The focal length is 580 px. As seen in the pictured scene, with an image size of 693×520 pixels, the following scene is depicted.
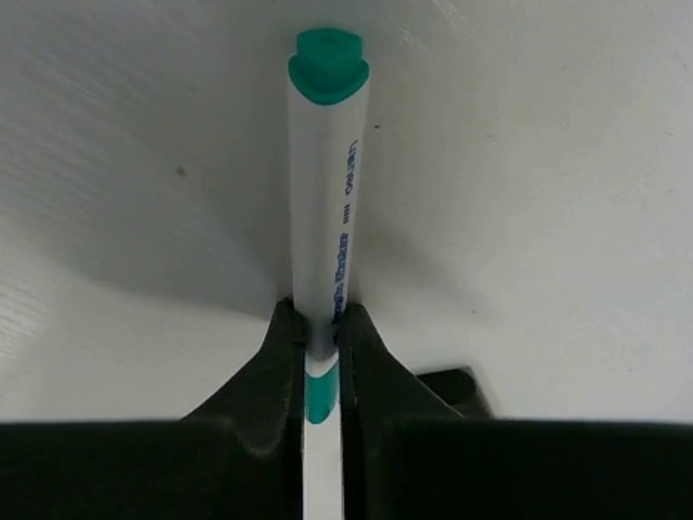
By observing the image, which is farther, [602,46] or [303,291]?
[303,291]

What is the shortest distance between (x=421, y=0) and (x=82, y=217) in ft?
0.265

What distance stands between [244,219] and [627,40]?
0.250ft

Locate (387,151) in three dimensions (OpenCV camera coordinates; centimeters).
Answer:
(0.8, -2.0, 10.6)

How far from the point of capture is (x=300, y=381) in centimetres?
9.4

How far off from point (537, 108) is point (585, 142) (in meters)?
0.013

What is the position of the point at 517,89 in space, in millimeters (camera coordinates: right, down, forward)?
(28, -28, 96)

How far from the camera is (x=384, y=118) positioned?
0.101 metres

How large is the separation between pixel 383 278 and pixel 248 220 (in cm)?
3.5

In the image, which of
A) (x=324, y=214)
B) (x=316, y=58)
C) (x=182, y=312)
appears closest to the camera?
(x=316, y=58)

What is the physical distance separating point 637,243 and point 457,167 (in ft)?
0.155

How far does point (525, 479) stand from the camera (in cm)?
3.3

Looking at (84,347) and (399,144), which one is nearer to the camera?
(399,144)

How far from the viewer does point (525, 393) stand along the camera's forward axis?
7.10 inches

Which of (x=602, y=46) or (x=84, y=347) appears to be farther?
(x=84, y=347)

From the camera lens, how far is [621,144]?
10.5 centimetres

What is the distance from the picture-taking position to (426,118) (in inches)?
3.96

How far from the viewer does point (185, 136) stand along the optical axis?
103 mm

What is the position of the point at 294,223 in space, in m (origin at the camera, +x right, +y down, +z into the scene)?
(-0.010, -0.007, 0.115)

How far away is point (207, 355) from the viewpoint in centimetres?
16.3

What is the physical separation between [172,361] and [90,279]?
40 millimetres

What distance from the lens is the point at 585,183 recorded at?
11.3 cm

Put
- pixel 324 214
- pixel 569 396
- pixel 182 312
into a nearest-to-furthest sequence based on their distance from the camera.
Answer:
pixel 324 214, pixel 182 312, pixel 569 396
